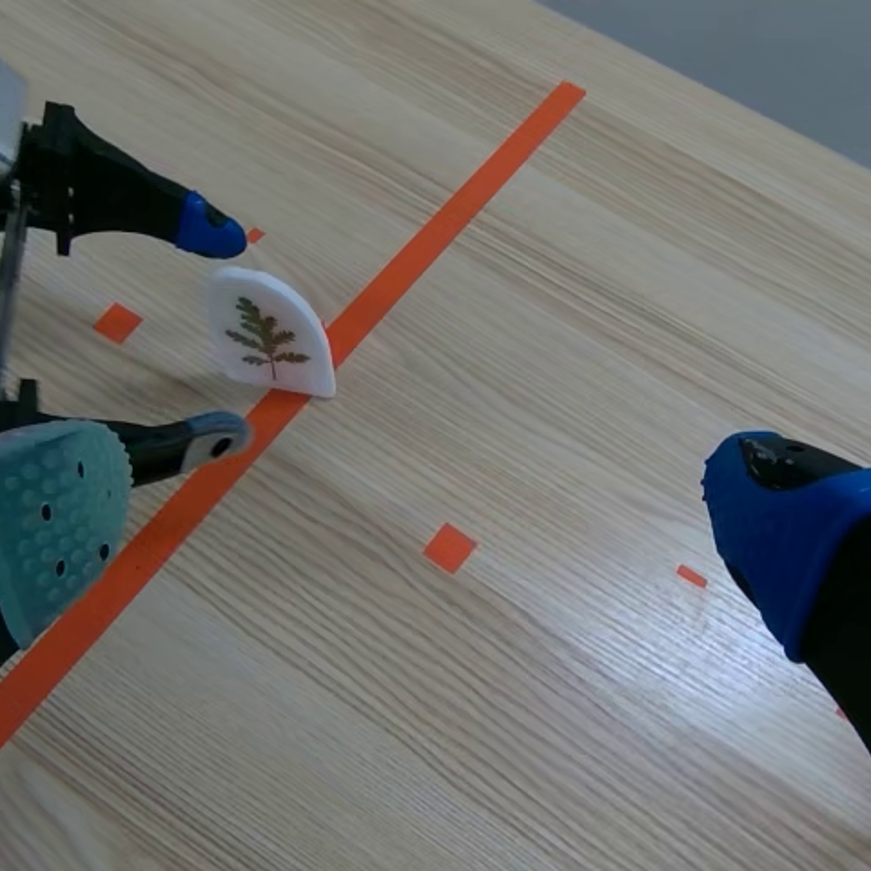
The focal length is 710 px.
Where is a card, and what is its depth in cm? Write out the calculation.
Position in the image: (267, 334)
Edge pixels: (208, 319), (328, 342)
Span in pixels = √((328 - 208)² + (342 - 319)²) = 122 px
True span ≈ 5.5 cm
Depth = focal length × true span / span in pixels = 710 × 5.5 / 122 = 32.0 cm
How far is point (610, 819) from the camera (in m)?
0.300
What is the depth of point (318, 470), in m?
0.352
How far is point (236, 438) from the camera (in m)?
0.298
